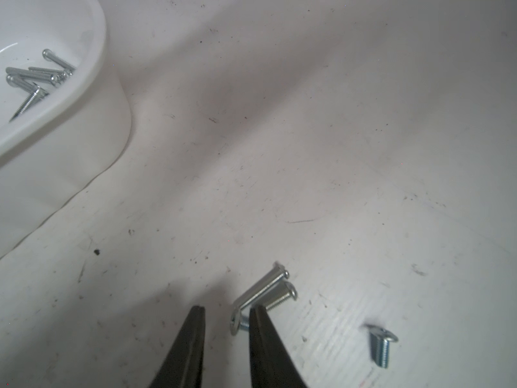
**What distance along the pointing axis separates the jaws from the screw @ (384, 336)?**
0.6 centimeters from the fingertips.

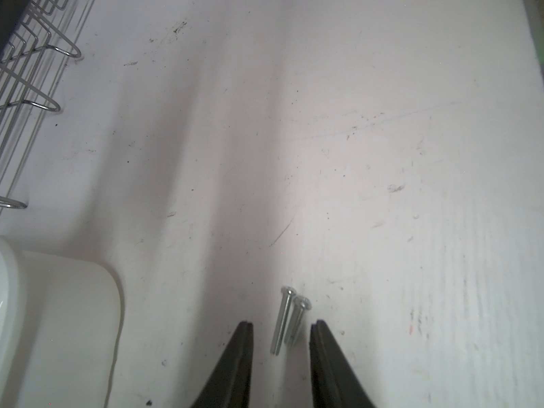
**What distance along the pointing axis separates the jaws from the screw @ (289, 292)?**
3.0 centimeters from the fingertips.

